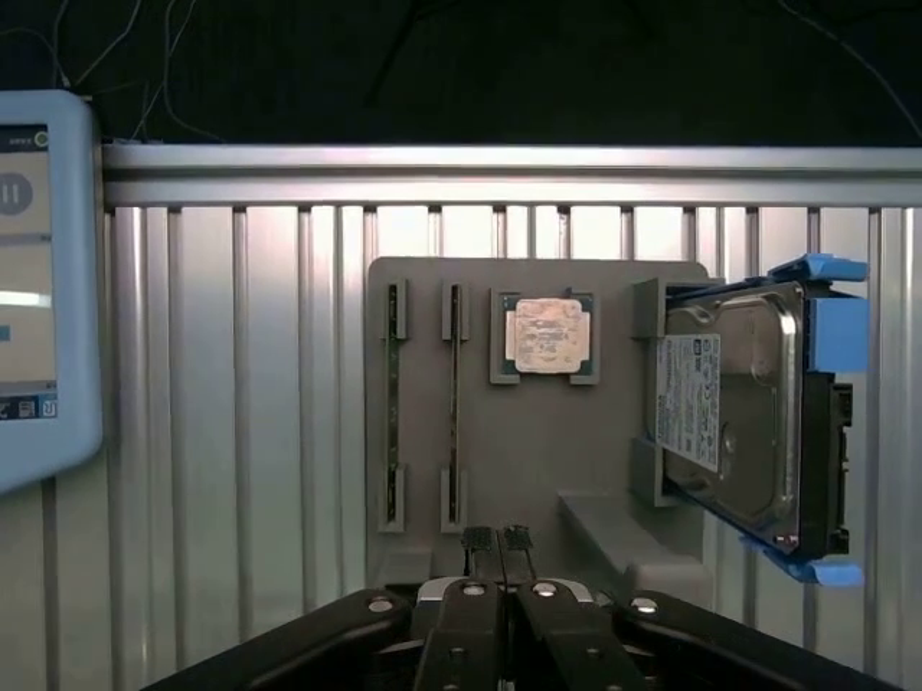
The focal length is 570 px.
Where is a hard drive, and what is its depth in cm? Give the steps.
Location: (772, 482)
Edge pixels: (755, 538), (759, 286)
Apparent size = √((759 - 755)² + (538 - 286)²) = 252 px
Actual size ≈ 10.0 cm
Depth = focal length · actual size / apparent size = 570 · 10.0 / 252 = 22.6 cm
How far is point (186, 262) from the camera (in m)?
0.343
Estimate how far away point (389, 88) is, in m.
1.119
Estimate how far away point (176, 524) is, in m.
0.345
